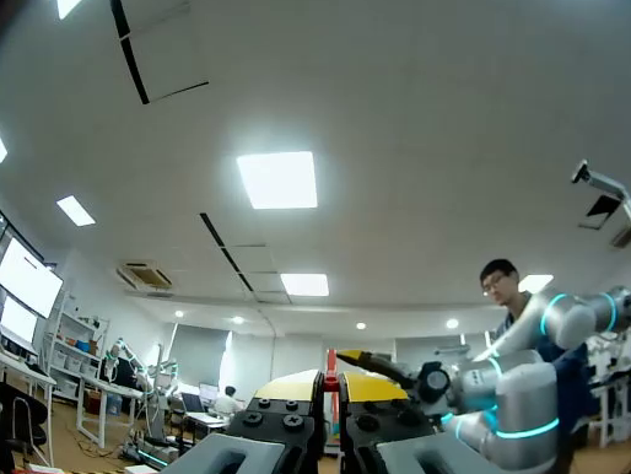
What distance separates the point at (129,146) from the camera? Tell me briefly.
Approximately 1.76 meters.
Which has the lower depth value, the point at (238,364) or the point at (146,197)? Answer in a sentence.
The point at (146,197) sits closer.
For the log: distance between the point at (238,364) and the point at (292,297)? Tell me briefly.
Estimated: 2.54 meters.
the point at (305,183) vs the point at (292,297), which is further away
Tell me briefly.
Probably the point at (292,297).
For the point at (157,199) and the point at (390,161), which is farther from the camera? Tell me briefly.
Farther: the point at (157,199)
I'm wondering how far the point at (129,146) is from the point at (157,199). Answer in a sentence.
I'd say 0.68 meters.
